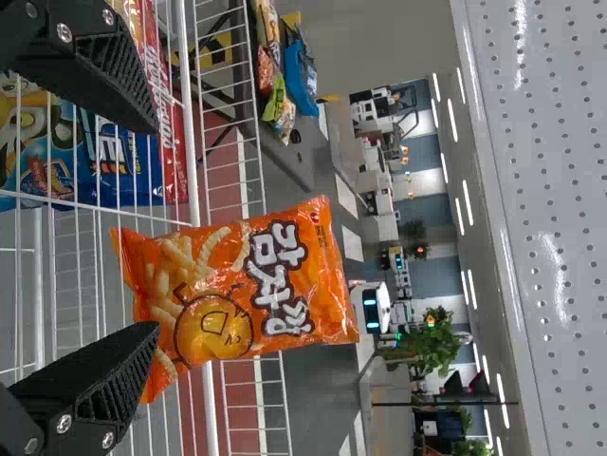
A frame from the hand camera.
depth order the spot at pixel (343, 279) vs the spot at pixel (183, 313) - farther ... The spot at pixel (343, 279)
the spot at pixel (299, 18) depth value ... 184.7 cm
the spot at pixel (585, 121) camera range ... 36.2 cm
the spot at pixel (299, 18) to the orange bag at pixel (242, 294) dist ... 184.8 cm
